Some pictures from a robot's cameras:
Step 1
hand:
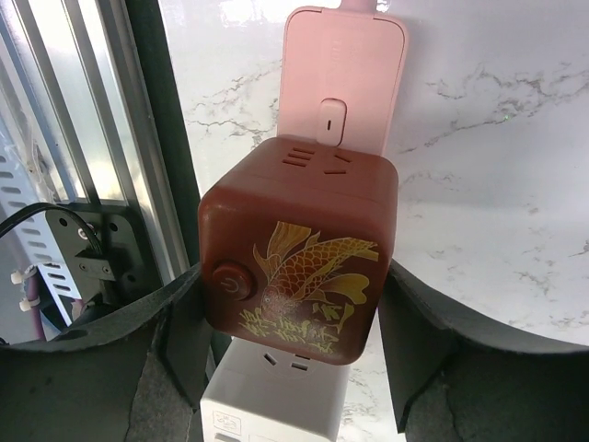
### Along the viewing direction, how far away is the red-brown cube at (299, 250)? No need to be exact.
10 centimeters

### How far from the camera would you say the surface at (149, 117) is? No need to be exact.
20 centimeters

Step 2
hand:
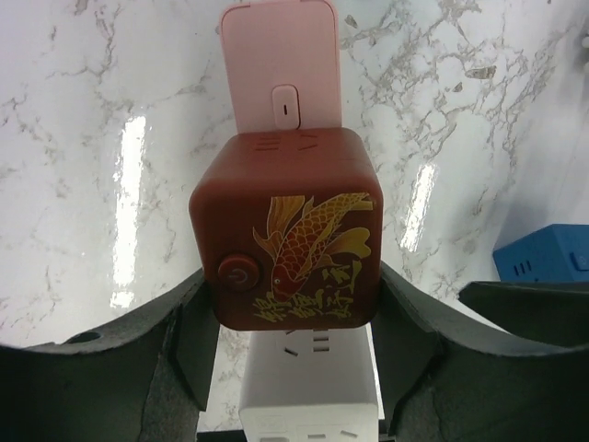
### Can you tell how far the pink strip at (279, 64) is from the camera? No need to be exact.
13 centimeters

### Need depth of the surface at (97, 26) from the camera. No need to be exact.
19 centimeters

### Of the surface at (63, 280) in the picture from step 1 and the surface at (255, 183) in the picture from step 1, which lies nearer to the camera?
the surface at (255, 183) in the picture from step 1

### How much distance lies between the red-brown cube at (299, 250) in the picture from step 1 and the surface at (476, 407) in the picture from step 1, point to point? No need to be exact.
5 centimeters

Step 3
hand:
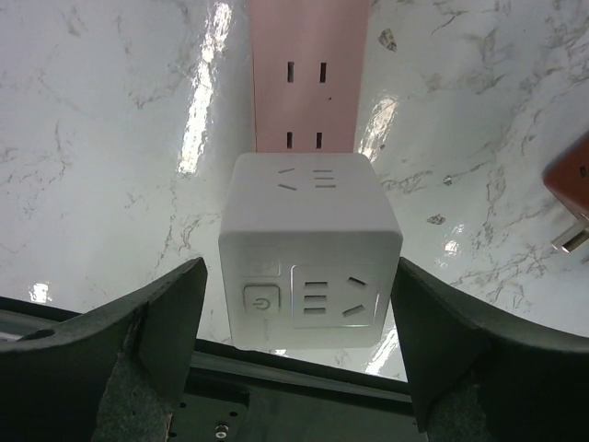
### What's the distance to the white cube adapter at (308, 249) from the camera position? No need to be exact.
11 centimeters

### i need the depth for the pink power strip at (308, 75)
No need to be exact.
14 centimeters

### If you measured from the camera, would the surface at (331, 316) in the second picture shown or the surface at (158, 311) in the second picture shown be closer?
the surface at (158, 311) in the second picture shown

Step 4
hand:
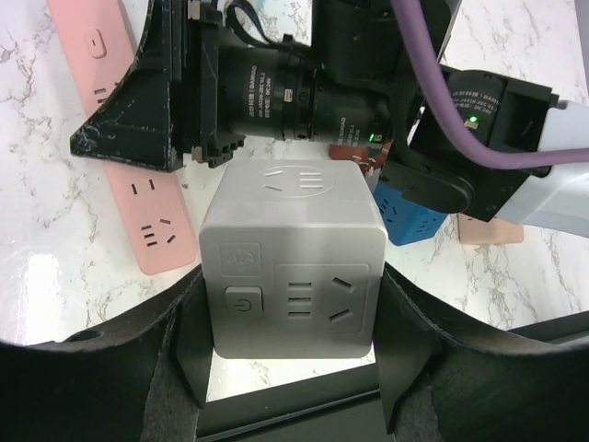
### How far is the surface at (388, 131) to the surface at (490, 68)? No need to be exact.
45 centimeters

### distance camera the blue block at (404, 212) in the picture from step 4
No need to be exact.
34 centimeters

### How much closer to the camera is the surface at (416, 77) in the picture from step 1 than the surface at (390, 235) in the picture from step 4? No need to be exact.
22 centimeters

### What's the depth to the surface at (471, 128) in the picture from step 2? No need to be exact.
27 centimeters

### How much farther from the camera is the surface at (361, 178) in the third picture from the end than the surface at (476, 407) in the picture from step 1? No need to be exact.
3 centimeters

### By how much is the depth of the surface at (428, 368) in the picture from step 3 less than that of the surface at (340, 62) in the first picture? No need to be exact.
2 centimeters

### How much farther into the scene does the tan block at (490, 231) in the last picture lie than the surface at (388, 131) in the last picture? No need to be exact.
21 centimeters

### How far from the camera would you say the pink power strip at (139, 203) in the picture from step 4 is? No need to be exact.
26 centimeters

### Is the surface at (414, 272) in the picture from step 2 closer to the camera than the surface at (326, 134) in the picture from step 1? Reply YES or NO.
NO

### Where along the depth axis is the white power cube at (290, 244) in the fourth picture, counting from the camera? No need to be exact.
11 centimeters

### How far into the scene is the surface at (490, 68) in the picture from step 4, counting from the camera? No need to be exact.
54 centimeters

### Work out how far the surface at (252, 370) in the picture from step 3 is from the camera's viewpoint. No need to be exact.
28 centimeters

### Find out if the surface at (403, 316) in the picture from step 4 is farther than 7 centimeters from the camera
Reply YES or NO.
YES

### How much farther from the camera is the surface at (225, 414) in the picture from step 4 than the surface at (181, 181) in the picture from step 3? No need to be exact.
11 centimeters

